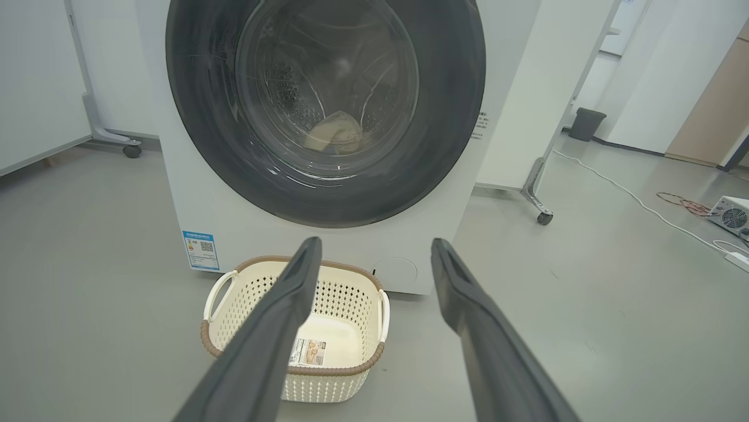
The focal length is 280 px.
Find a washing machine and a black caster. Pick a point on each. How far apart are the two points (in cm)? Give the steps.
Washing machine: at (329, 98), depth ~ 56.0 cm
Black caster: at (131, 150), depth ~ 119.3 cm
Difference in the image plane ~ 97.4 cm
Depth difference = 119.3 - 56.0 = 63.3 cm
Total distance = sqrt(difference in the image plane**2 + depth difference**2) = sqrt(97.4**2 + 63.3**2) = 116.2 cm
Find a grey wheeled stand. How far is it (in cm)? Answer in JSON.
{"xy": [100, 133], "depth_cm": 116.0}
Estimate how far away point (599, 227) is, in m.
1.35
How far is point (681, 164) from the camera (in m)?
3.18
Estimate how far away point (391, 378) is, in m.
0.58
